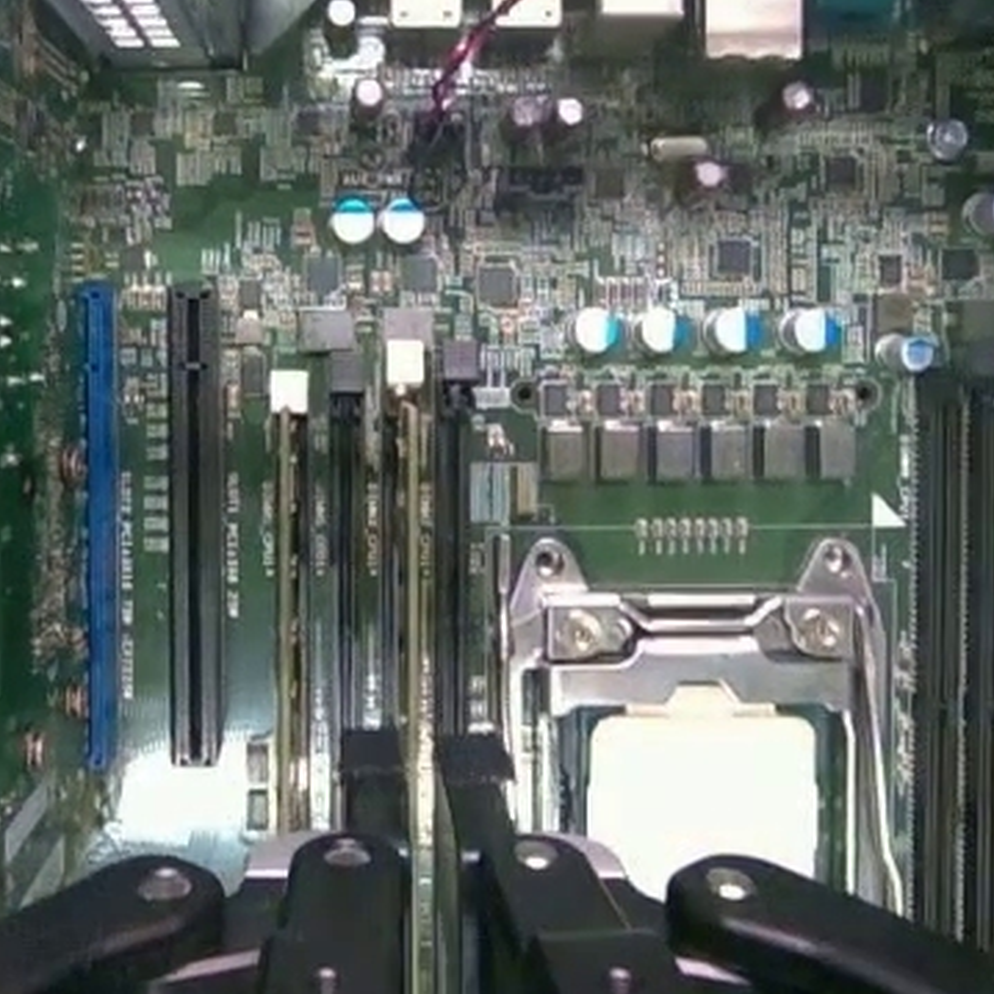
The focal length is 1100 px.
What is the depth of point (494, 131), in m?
0.21
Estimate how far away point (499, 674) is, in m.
0.21
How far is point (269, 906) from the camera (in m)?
0.10
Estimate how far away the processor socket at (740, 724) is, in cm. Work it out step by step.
Physical size ≈ 7.2 cm
Edge pixels: (510, 724), (887, 724)
Apparent size = 887 - 510 = 377 px
Depth = focal length × physical size / apparent size = 1100 × 7.2 / 377 = 21.0 cm
